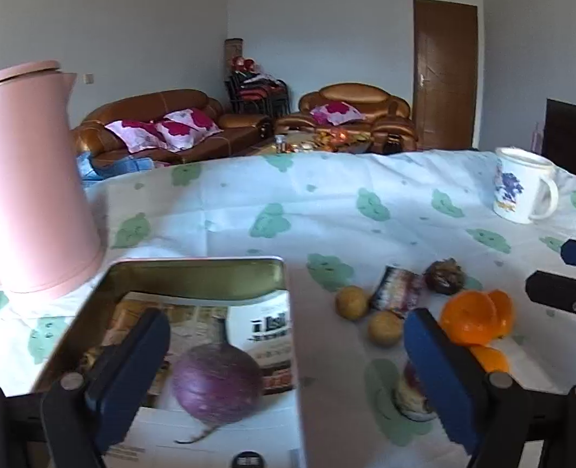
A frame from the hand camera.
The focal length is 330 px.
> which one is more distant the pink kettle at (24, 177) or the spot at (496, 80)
the spot at (496, 80)
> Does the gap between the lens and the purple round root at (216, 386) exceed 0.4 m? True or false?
false
